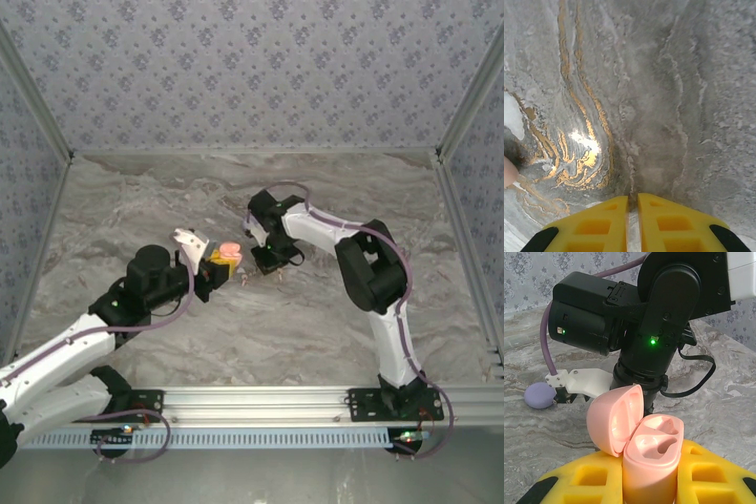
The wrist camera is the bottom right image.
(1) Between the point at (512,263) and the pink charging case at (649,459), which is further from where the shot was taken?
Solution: The point at (512,263)
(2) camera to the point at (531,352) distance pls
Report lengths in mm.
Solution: 441 mm
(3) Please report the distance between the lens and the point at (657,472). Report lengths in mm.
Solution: 65 mm
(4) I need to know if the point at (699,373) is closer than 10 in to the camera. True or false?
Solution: False
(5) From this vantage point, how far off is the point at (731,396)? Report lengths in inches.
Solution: 17.4 in
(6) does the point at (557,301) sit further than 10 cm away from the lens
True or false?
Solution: True
